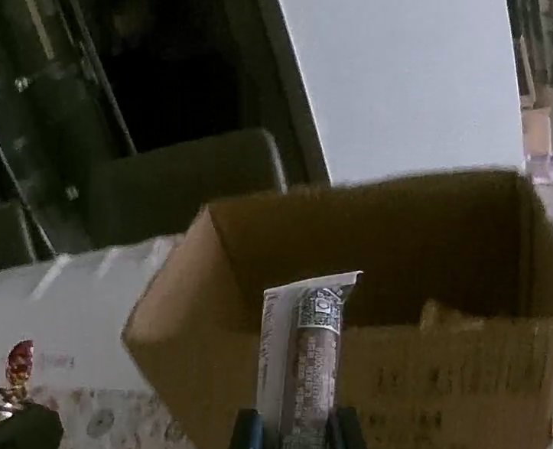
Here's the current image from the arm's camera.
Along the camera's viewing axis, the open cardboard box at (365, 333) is 195 mm out.
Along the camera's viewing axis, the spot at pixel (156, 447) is 360 mm out.
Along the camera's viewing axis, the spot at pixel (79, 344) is 532 mm out.
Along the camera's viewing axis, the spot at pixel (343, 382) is 213 mm out.
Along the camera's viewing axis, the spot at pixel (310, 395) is 112 mm out.
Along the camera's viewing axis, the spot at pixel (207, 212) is 360 mm out.
